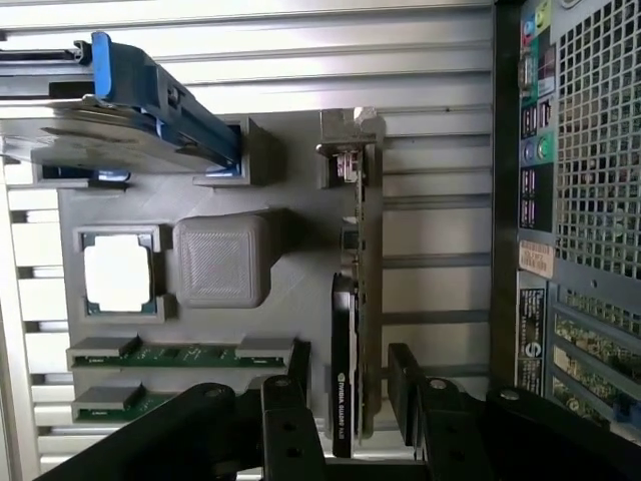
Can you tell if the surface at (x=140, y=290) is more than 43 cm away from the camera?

No

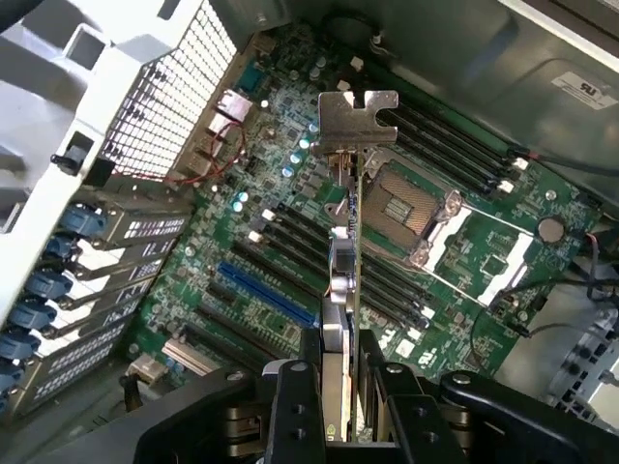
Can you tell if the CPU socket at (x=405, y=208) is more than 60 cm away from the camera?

No

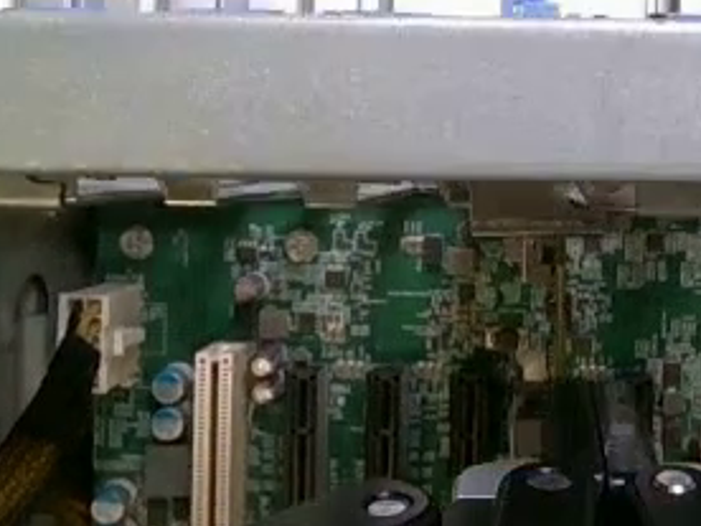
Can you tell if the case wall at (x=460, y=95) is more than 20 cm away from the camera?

No

